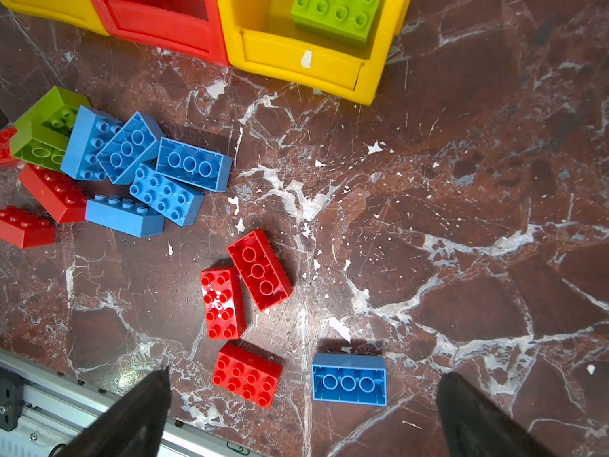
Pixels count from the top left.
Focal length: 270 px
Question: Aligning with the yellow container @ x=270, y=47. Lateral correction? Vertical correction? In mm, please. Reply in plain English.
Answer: The end effector points straight at the yellow container @ x=270, y=47 after shifting 19 mm left and 108 mm up.

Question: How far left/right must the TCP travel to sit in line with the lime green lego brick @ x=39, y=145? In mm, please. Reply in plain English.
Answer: Lining my fingers up with the lime green lego brick @ x=39, y=145 takes a sideways move of 246 mm left.

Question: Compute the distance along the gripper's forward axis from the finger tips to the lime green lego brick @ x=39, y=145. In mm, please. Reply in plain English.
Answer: Ignoring sideways offset, the lime green lego brick @ x=39, y=145 is ahead of the fingertips along the tool axis by 209 mm.

